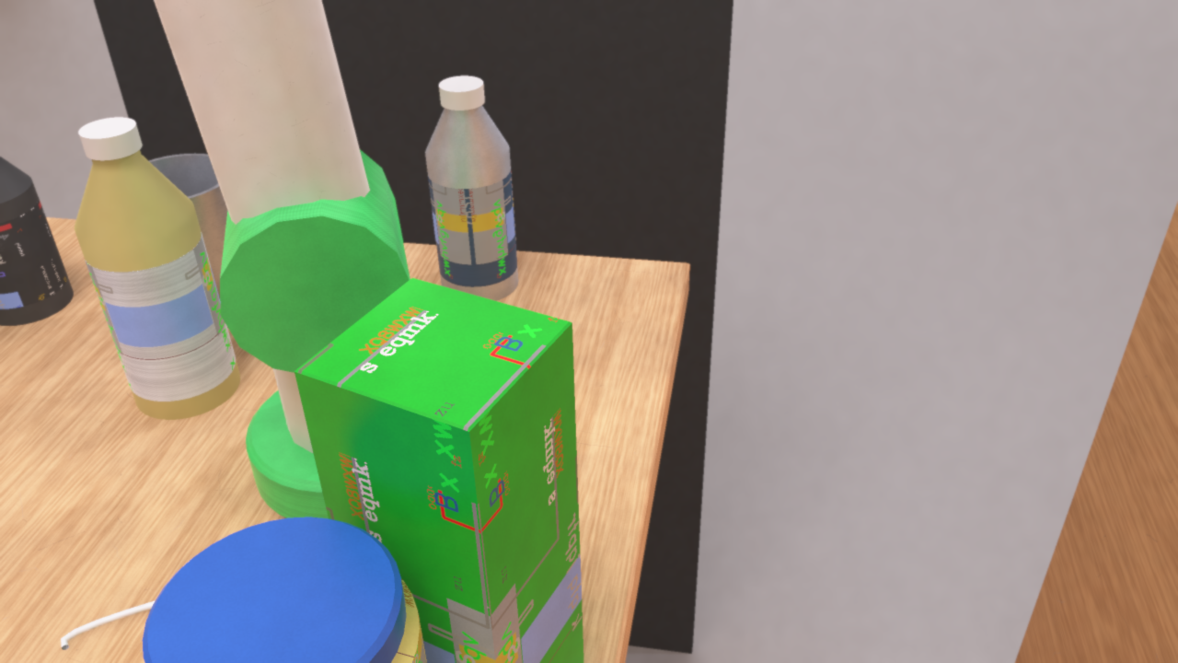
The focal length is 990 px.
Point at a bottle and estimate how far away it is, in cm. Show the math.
Pixel: (153, 278)
Opposite edges: (101, 120), (199, 413)
Size in pixels = √((199 − 101)² + (413 − 120)²) = 309 px
Actual size ≈ 18.9 cm
Distance from the camera = focal length × actual size ÷ size in pixels = 990 × 18.9 ÷ 309 = 60.6 cm
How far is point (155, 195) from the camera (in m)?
0.569
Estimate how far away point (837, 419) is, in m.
1.980
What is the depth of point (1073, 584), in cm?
84.2
